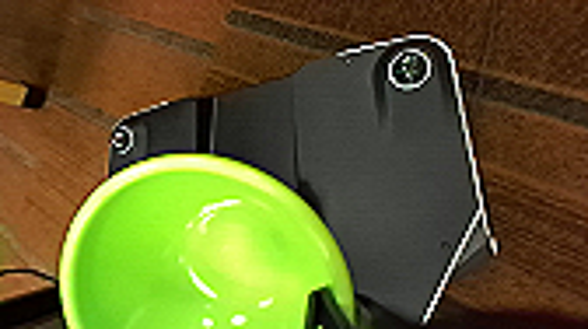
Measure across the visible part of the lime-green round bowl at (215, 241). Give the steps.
Real size ≈ 11.7 cm
Endpoints: (68, 241), (330, 241)
Size in pixels = 330 - 68 = 262 px
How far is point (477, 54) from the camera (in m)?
0.64
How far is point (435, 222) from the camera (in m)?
0.39
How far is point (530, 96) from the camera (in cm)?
59.9
